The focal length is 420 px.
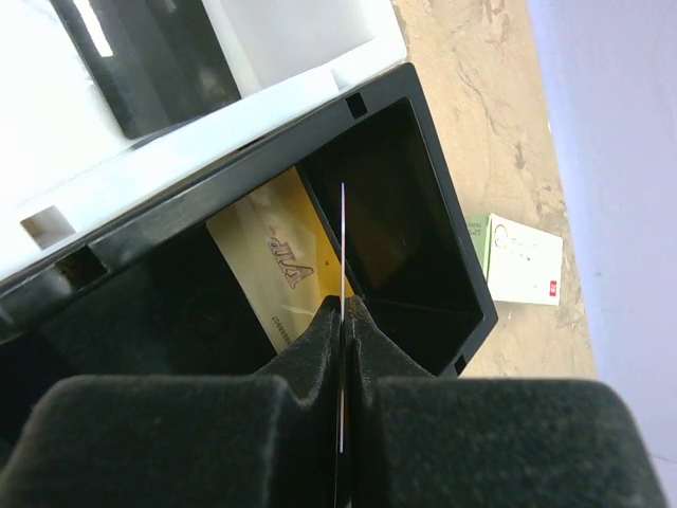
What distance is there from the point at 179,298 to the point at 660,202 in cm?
42.8

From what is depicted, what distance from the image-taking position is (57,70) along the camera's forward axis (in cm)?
14.1

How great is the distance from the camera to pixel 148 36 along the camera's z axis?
15.8 cm

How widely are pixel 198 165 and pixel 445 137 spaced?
0.226 m

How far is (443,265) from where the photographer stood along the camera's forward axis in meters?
0.176

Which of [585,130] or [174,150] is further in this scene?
[585,130]

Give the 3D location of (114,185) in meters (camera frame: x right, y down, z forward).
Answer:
(-0.048, -0.015, 0.086)

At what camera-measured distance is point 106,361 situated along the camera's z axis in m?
0.154

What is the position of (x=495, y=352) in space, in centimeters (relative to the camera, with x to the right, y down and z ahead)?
(12.4, 7.7, 34.1)

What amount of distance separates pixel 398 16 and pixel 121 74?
0.569 feet

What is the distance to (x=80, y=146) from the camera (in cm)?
14.6

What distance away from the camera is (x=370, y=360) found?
0.285 ft

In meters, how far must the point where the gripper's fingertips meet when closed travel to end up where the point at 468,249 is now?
0.057

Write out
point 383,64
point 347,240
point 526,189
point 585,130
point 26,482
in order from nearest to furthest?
point 26,482
point 383,64
point 347,240
point 526,189
point 585,130

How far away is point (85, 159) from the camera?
14.7 centimetres

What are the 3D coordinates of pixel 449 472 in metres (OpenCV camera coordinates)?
(0.007, 0.015, 0.030)

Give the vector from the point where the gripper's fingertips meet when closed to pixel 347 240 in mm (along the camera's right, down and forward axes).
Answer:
(2, -25, 60)

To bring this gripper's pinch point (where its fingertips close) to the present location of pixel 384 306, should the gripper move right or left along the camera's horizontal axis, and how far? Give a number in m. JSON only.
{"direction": "right", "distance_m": 0.021}

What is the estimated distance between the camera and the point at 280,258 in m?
0.202

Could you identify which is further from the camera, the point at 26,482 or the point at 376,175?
the point at 376,175

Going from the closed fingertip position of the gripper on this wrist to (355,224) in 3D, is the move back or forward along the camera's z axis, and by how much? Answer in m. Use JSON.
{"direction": "forward", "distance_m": 0.048}

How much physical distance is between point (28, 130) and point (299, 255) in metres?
0.116

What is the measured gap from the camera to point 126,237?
0.277 ft

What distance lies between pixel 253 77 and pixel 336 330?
0.442ft

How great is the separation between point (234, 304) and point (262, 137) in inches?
3.85

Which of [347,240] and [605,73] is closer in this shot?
[347,240]

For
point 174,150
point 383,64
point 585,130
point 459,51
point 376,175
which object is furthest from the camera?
point 585,130
